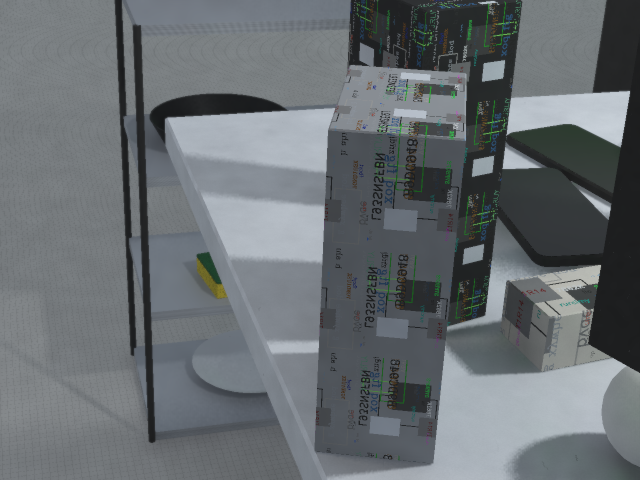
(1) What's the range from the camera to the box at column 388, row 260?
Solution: About 507 mm
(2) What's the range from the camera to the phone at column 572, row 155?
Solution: About 924 mm
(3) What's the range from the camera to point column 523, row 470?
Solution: About 553 mm
